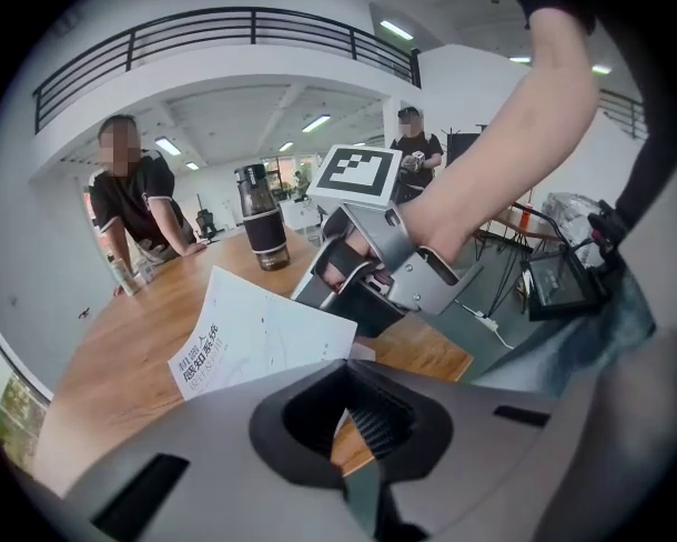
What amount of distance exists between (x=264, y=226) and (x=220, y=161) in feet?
20.320

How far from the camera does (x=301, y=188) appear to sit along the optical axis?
5137 mm

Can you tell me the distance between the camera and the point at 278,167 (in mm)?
4743

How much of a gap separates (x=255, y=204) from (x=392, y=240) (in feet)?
1.096

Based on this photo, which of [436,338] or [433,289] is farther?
[436,338]

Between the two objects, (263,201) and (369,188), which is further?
(263,201)

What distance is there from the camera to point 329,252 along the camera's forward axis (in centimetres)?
13.1

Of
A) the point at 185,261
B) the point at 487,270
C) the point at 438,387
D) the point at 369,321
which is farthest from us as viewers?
the point at 487,270

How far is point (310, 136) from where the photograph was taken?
4.030 meters

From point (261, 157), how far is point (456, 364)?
246.17 inches

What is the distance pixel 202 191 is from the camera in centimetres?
437.3

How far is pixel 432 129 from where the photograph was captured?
234.6 cm

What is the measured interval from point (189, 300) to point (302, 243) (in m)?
0.379

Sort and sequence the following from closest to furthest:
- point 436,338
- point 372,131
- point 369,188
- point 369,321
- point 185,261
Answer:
point 369,188 → point 369,321 → point 436,338 → point 185,261 → point 372,131

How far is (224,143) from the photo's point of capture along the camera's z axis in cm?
326.5

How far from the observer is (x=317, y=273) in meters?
0.131

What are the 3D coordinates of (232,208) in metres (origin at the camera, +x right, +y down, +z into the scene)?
(-3.550, -2.119, 4.943)

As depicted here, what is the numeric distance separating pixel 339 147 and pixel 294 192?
19.172 ft

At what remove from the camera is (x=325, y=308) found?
129mm

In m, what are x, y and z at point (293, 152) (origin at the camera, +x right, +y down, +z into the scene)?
(-1.429, -3.749, 4.624)

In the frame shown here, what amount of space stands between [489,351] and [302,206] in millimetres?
4209

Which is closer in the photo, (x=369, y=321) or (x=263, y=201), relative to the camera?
(x=369, y=321)

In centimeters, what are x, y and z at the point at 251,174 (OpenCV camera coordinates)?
(-17.4, -19.3, 29.0)
